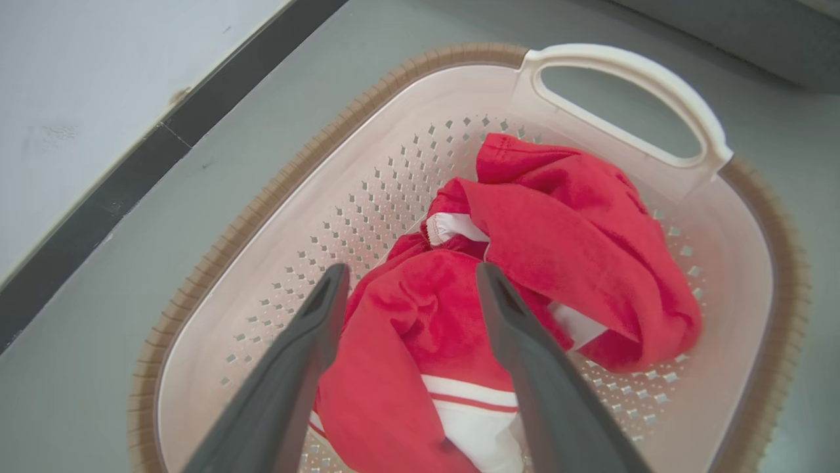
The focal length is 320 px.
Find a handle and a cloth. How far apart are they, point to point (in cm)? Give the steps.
Handle: at (608, 60), depth ≈ 15.5 cm
Cloth: at (415, 412), depth ≈ 16.5 cm
Gap in the image plane ≈ 20.3 cm
Depth gap = 16.5 − 15.5 = 1.0 cm
Straight-line distance = √(gap in the image plane² + depth gap²) = √(20.3² + 1.0²) = 20.3 cm
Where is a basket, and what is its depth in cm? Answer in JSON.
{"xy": [695, 408], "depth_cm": 14.3}
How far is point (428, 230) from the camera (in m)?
0.243
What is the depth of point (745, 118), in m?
0.327
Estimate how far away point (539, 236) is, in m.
0.165
